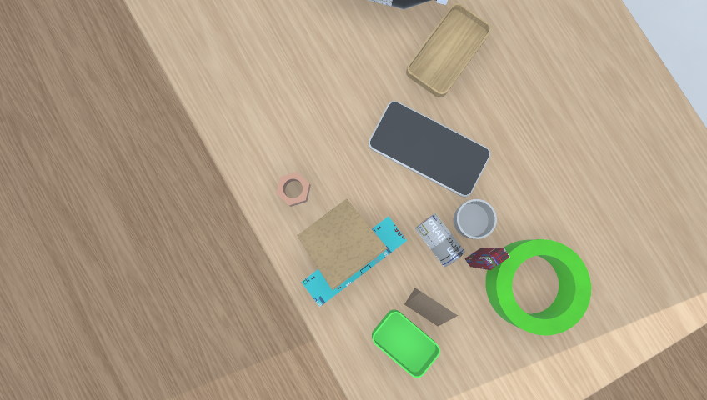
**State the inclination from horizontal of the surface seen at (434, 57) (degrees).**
0

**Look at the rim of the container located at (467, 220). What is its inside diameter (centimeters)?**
4

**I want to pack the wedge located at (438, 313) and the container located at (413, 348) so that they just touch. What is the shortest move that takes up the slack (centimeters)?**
1

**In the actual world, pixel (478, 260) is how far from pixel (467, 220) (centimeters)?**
8

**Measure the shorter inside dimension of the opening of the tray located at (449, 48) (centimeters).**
6

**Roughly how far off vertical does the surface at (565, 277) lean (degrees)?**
0

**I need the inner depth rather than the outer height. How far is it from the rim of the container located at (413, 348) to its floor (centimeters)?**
2

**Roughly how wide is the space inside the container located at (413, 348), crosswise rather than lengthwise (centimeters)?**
5

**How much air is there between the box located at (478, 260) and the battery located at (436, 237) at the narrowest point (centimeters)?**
1

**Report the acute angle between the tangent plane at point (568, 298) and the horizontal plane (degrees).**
90

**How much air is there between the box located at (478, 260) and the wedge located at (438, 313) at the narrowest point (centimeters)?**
6

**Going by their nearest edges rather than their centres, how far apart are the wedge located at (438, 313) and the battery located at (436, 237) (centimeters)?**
4

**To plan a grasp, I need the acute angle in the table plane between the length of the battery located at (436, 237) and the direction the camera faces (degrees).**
39

